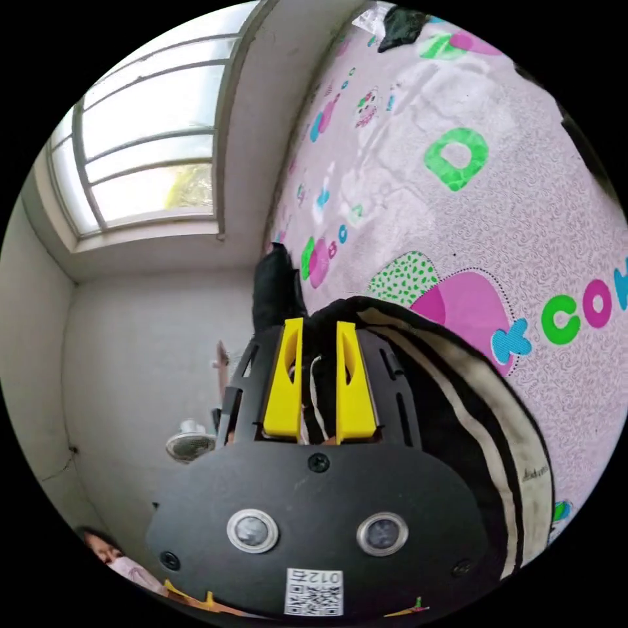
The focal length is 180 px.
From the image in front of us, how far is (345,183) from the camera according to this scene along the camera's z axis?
0.431 meters

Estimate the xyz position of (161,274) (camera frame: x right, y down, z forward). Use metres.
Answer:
(-1.879, -0.556, 1.742)

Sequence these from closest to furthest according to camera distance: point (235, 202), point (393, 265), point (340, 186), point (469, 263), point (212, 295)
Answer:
point (469, 263), point (393, 265), point (340, 186), point (235, 202), point (212, 295)

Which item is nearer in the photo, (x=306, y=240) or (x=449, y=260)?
(x=449, y=260)

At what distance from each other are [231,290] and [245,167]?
1.412m

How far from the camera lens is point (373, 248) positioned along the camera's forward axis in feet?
1.158

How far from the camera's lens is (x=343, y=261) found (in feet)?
1.519

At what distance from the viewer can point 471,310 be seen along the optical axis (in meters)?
0.182

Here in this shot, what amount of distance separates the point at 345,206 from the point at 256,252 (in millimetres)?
1823

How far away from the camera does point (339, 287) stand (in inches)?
18.90

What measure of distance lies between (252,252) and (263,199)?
74.7 centimetres

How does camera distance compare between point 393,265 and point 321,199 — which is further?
point 321,199

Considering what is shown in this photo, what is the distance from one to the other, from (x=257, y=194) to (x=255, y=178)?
15.8 cm

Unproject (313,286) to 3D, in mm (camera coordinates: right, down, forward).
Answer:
(-7, -120, 647)

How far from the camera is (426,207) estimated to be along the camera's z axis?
0.228 m

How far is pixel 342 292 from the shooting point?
470mm

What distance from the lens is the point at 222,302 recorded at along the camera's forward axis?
200.0cm

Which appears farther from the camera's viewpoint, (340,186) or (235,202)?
(235,202)

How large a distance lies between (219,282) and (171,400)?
145.0 cm

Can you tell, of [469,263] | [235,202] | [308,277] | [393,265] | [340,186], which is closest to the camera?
[469,263]

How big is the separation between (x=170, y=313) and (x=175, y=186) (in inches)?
52.62

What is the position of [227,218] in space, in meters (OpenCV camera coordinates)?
(-0.843, -0.969, 1.489)

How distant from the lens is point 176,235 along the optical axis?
143.0cm
